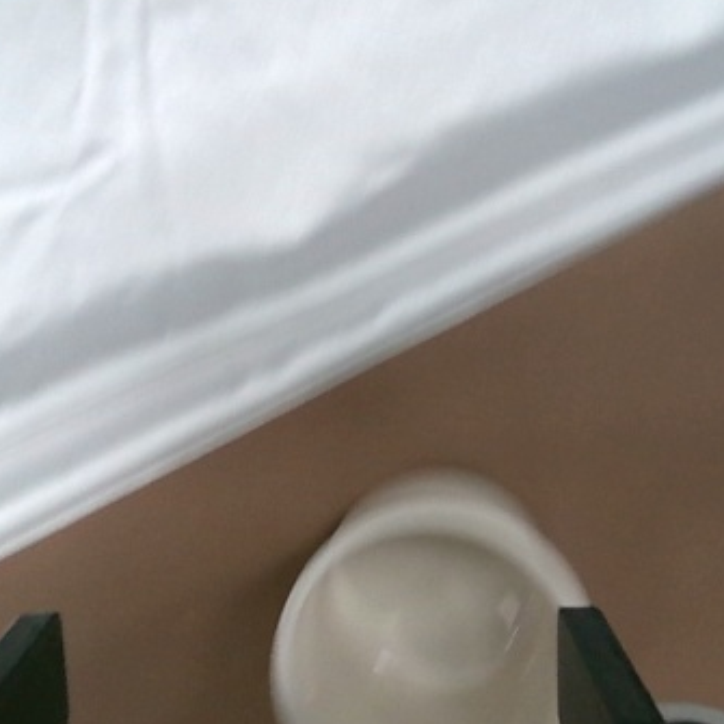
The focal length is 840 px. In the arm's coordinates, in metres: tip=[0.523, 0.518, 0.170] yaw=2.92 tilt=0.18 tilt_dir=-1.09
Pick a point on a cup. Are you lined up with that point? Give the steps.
Cup: at (416, 638)
Going straight down, the gripper lands at: (386, 483)
Gap right in the image ≈ 0.010 m
Gap up in the image ≈ -0.062 m
Image right, in the arm's axes = (cos(yaw), sin(yaw)) = (cos(2.92), sin(2.92)) = (-0.976, 0.220)
Image up, in the arm's axes = (-sin(yaw), cos(yaw)) = (-0.220, -0.976)
Move = gap right × image right + gap up × image up = 0.010 × (-0.976, 0.220) + (-0.062) × (-0.220, -0.976) = (0.004, 0.063) m
Goal = tip + move = (0.523, 0.518) + (0.004, 0.063) = (0.527, 0.581) m
Length of the move = √(0.004² + 0.063²) = 0.063 m
Lined up (within 0.02 m)? 0.063 ≥ 0.02, so no
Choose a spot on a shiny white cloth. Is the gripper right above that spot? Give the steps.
Shiny white cloth: at (102, 119)
Going straight down, the gripper lands at: (386, 483)
Gap right in the image ≈ -0.116 m
Gap up in the image ≈ 0.144 m
Image right, in the arm's axes = (cos(yaw), sin(yaw)) = (cos(2.92), sin(2.92)) = (-0.976, 0.220)
Image up, in the arm's axes = (-sin(yaw), cos(yaw)) = (-0.220, -0.976)
Move = gap right × image right + gap up × image up = -0.116 × (-0.976, 0.220) + 0.144 × (-0.220, -0.976) = (0.082, -0.166) m
Goal = tip + move = (0.523, 0.518) + (0.082, -0.166) = (0.605, 0.352) m
Length of the move = √(0.082² + (-0.166)²) = 0.185 m
Lined up (within 0.02 m)? 0.185 ≥ 0.02, so no
